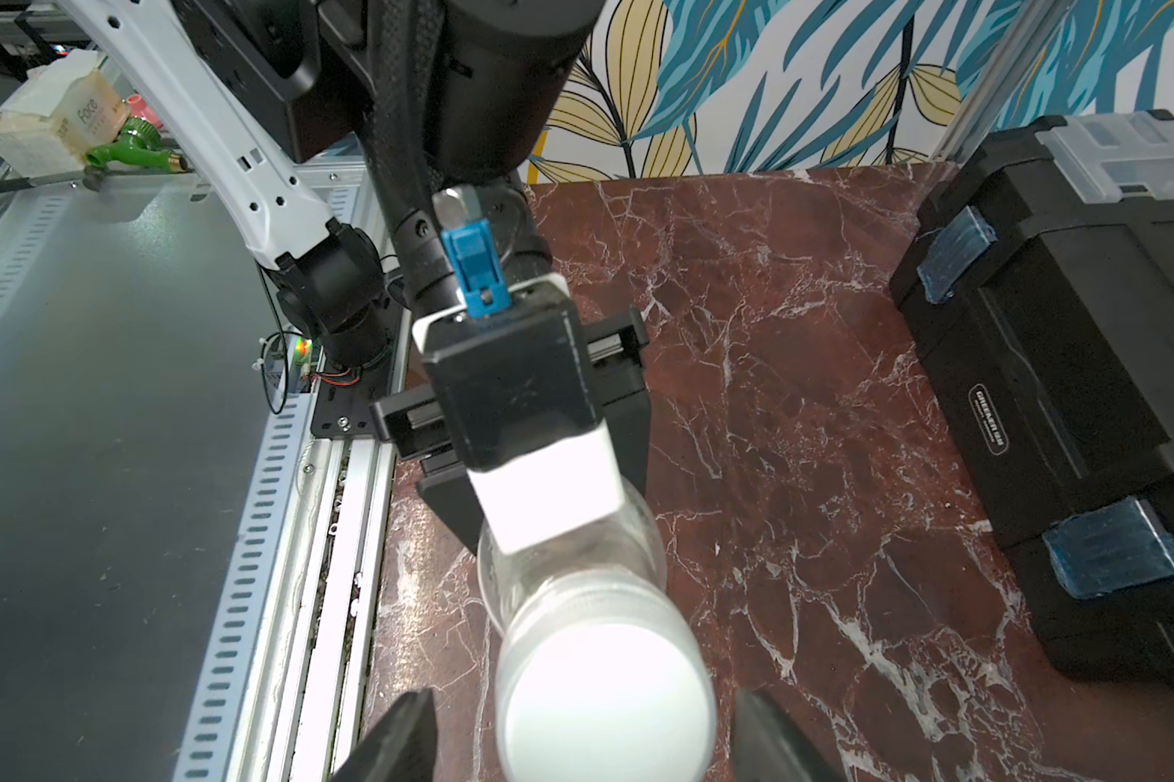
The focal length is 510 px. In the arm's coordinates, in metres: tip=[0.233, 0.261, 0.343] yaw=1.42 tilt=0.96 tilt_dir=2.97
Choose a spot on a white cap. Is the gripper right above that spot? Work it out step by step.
White cap: pixel (603, 684)
Spot straight below the gripper: (582, 717)
Gap right in the picture ≈ 0.004 m
Gap up in the picture ≈ 0.004 m
Picture right, in the arm's axes = (cos(yaw), sin(yaw)) = (cos(1.42), sin(1.42)) = (0.150, 0.989)
Picture up, in the arm's axes = (-sin(yaw), cos(yaw)) = (-0.989, 0.150)
Move = gap right × picture right + gap up × picture up = 0.004 × (0.150, 0.989) + 0.004 × (-0.989, 0.150) = (-0.003, 0.005) m
New position = tip + move = (0.233, 0.261) + (-0.003, 0.005) = (0.230, 0.266) m
Length of the move = √((-0.003)² + 0.005²) = 0.006 m
Lined up (within 0.02 m)? 0.006 < 0.02, so yes
